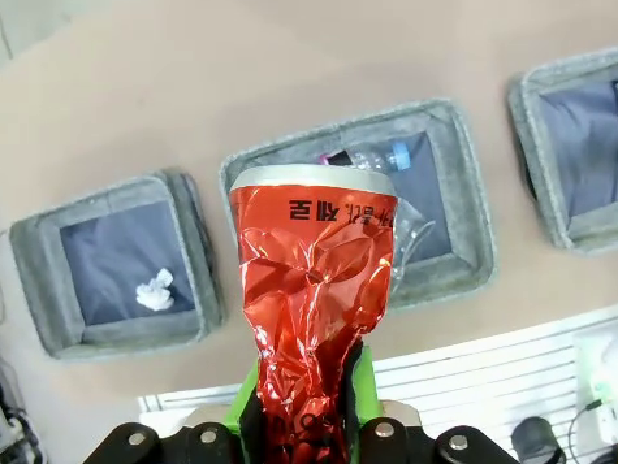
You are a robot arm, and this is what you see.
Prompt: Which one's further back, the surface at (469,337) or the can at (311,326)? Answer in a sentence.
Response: Depth comparison of the surface at (469,337) and the can at (311,326): the farther is the surface at (469,337).

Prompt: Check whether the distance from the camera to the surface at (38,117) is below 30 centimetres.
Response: No.

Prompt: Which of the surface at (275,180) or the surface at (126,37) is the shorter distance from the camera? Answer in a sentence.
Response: The nearer to the camera, of the surface at (275,180) and the surface at (126,37), is the surface at (275,180).

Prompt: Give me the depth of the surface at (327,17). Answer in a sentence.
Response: From where the picture was taken, the surface at (327,17) is about 56.5 centimetres away.

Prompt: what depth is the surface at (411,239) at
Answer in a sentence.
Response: From the viewpoint of this photo, the surface at (411,239) is 58.5 centimetres away.

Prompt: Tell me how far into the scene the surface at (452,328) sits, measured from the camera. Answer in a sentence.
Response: The range from the camera to the surface at (452,328) is 59.5 centimetres.

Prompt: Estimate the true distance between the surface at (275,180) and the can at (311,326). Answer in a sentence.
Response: Going straight from the surface at (275,180) to the can at (311,326) covers 3.7 centimetres.

